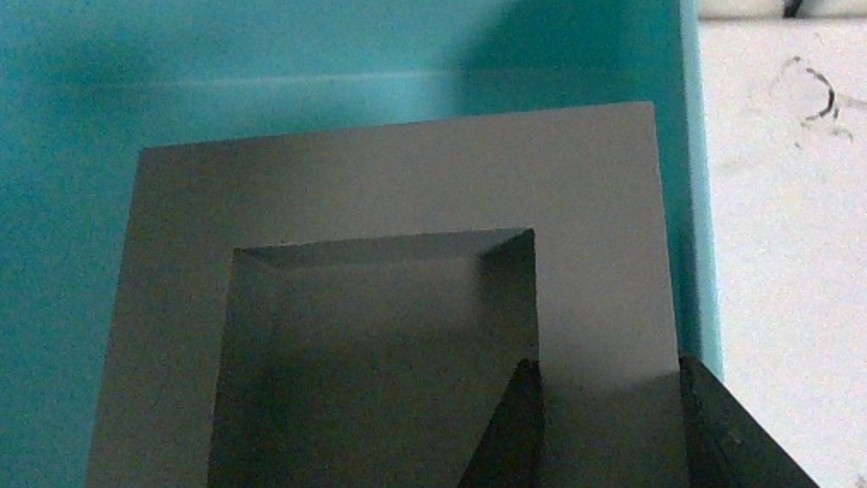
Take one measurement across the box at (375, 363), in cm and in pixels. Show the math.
True size ≈ 8.8 cm
Endpoints: (107, 365), (677, 362)
Size in the image = √((677 − 107)² + (365 − 362)²) = 570 px
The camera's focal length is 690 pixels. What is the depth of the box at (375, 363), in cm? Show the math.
Distance from the camera = focal length × true size ÷ size in the image = 690 × 8.8 ÷ 570 = 10.7 cm
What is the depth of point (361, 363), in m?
0.115
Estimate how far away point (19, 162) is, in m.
0.294
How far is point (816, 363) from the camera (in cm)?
23.0
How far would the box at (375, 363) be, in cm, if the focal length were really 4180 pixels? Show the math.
Distance from the camera = focal length × true size ÷ size in the image = 4180 × 8.8 ÷ 570 = 64.5 cm
